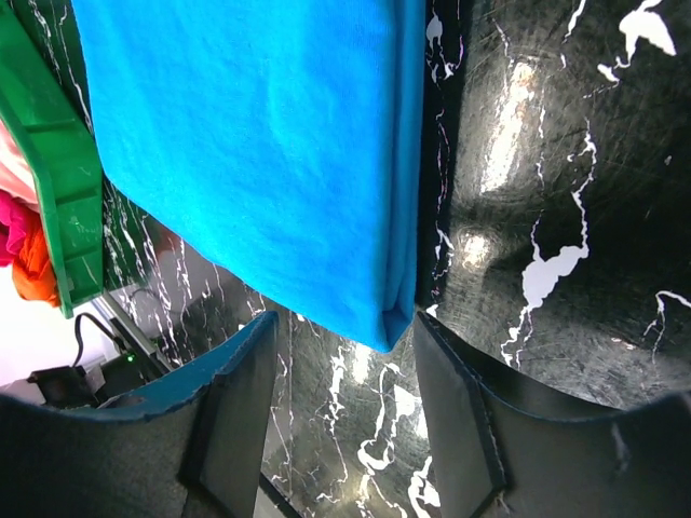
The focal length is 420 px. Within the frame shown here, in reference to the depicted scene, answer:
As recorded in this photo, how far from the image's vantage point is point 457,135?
0.138 m

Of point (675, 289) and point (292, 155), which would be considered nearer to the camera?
point (675, 289)

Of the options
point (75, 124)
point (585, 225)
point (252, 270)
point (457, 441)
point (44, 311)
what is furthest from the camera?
point (44, 311)

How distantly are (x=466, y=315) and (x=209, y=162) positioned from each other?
0.131 meters

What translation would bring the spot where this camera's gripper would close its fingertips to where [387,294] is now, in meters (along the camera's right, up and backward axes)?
(0.016, 0.008, -0.009)

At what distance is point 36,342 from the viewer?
0.819m

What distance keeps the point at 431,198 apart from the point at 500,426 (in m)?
0.102

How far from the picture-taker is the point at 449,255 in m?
0.159

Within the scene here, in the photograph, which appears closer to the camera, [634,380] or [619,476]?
[619,476]

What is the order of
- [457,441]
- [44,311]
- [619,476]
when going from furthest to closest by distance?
[44,311] > [457,441] > [619,476]

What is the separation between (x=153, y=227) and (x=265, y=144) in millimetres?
258

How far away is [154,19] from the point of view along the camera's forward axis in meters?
0.181

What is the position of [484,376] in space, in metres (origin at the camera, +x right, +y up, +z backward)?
(0.028, -0.023, -0.088)

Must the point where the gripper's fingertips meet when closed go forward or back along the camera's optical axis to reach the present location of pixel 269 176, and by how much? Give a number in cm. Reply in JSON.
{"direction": "forward", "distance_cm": 1.9}

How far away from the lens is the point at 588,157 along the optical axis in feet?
0.372

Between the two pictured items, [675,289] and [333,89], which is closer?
[675,289]

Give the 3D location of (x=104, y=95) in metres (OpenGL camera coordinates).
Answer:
(-0.138, 0.095, -0.235)

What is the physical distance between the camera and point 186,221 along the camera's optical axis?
224 millimetres

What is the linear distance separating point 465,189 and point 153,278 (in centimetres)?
38.8

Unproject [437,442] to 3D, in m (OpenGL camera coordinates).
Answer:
(0.024, -0.048, -0.113)

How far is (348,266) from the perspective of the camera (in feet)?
0.521

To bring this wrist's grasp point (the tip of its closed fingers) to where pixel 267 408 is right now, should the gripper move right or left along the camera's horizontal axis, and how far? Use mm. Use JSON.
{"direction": "left", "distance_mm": 23}

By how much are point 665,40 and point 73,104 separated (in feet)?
1.553

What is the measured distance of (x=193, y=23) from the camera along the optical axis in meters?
0.165

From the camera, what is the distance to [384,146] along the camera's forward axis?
131 mm

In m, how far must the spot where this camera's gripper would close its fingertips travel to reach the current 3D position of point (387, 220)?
0.037

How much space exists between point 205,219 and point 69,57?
0.924 feet
